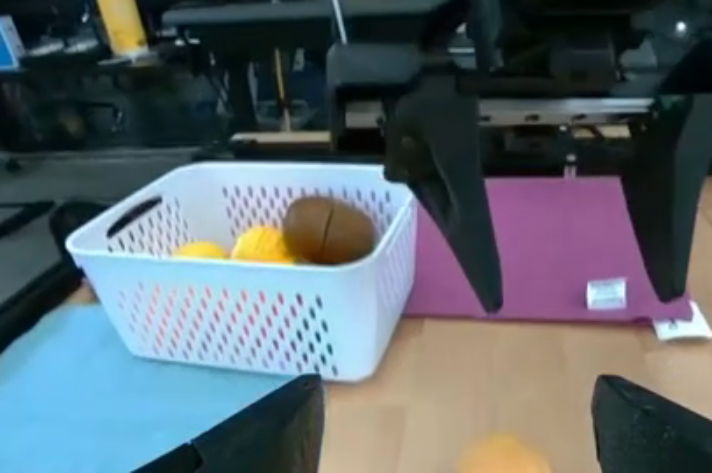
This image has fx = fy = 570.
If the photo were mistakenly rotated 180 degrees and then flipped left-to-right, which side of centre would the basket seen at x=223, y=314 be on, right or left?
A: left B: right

A

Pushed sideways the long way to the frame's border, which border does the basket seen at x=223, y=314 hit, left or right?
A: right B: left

A

